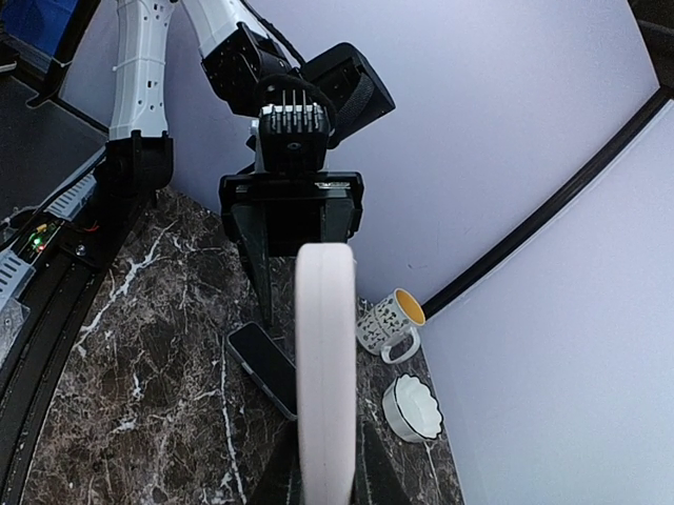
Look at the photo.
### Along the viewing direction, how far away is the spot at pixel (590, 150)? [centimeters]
About 69.6 cm.

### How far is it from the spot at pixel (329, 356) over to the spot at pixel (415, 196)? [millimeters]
About 709 mm.

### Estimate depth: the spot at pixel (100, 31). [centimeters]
About 46.0 cm.

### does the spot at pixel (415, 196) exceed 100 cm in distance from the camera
No.

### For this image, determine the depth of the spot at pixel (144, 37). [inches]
About 13.3 in.

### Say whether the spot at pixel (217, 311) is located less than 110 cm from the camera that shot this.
Yes.

